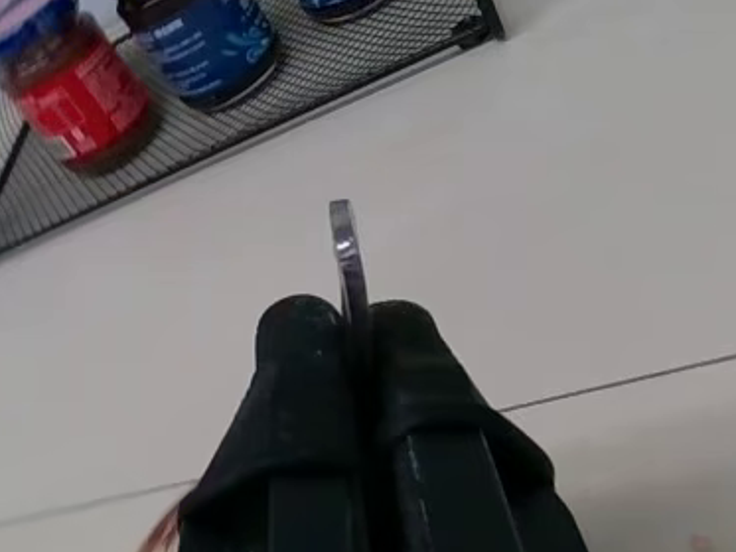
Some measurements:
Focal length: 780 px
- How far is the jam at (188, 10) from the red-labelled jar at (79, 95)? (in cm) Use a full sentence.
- Going straight from the jam at (188, 10) to the red-labelled jar at (79, 95) covers 6.6 cm.
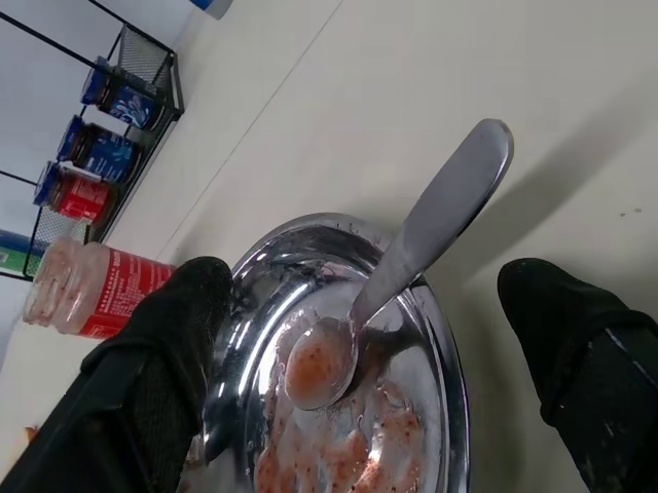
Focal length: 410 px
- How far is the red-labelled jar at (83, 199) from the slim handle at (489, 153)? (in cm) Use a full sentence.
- Going straight from the red-labelled jar at (83, 199) to the slim handle at (489, 153) covers 54.0 cm.
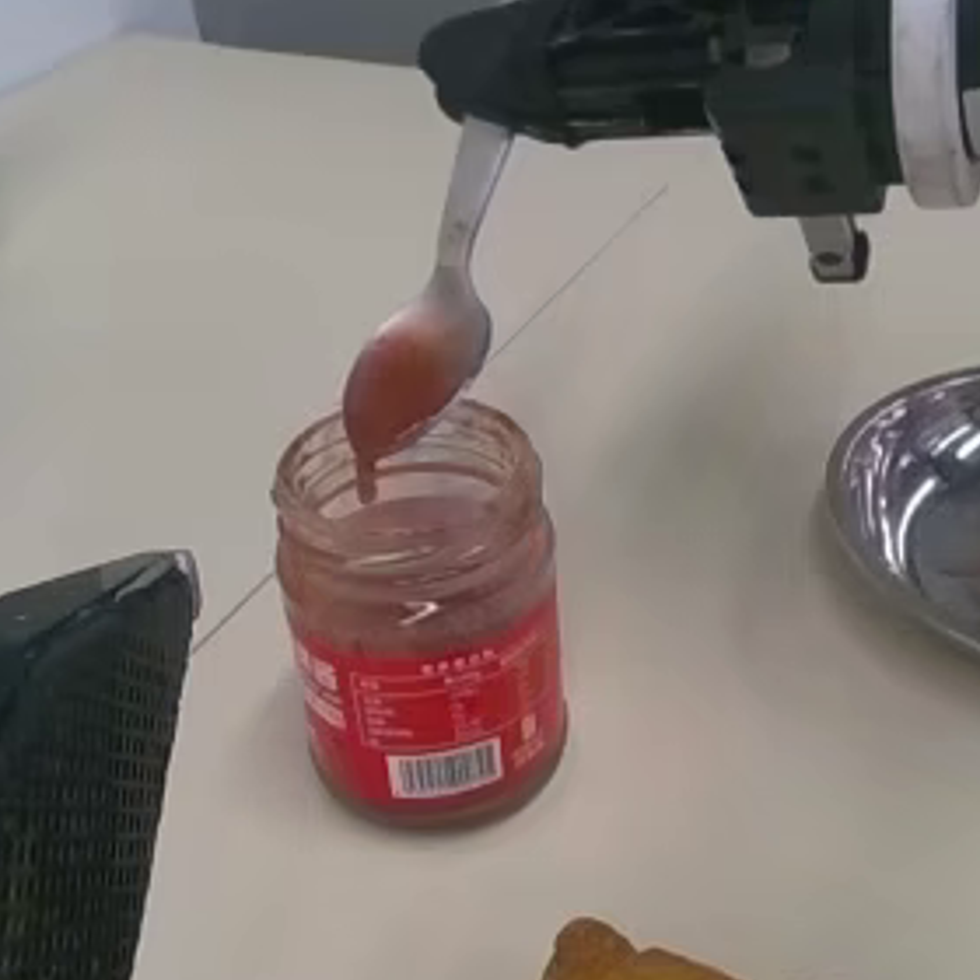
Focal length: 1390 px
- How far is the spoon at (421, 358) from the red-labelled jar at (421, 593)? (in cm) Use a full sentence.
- Going straight from the spoon at (421, 358) to the red-labelled jar at (421, 593) covers 5.1 cm.
